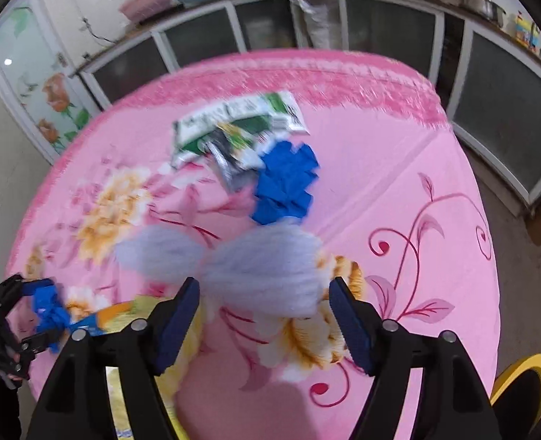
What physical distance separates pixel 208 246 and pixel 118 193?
16.6 centimetres

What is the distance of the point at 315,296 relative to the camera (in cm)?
14.8

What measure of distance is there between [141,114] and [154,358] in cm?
44.6

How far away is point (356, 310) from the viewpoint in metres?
0.084

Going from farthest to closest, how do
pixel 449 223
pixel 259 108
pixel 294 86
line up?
1. pixel 294 86
2. pixel 259 108
3. pixel 449 223

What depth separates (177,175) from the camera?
0.231 m

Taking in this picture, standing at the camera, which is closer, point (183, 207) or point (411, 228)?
point (411, 228)

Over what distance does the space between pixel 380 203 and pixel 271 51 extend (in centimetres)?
44.7

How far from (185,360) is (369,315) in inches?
4.91

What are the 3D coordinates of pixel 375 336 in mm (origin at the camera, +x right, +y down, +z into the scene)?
(40, 43, 69)

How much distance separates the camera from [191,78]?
0.398 metres

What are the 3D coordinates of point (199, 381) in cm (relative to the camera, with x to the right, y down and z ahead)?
(-5.0, 11.6, 12.5)

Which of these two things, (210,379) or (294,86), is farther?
(294,86)

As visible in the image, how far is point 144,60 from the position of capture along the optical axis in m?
0.882

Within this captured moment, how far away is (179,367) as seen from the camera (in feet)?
0.396

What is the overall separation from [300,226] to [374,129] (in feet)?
0.494

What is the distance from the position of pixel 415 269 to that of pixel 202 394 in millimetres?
181

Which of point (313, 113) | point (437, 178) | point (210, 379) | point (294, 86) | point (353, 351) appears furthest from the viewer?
point (294, 86)

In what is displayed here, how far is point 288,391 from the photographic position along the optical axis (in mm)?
115

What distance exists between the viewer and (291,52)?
0.384m

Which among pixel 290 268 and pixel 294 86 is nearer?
pixel 290 268

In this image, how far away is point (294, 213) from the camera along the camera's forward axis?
0.157 m

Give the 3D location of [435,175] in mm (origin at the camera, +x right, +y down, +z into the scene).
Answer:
(167, -45, 179)
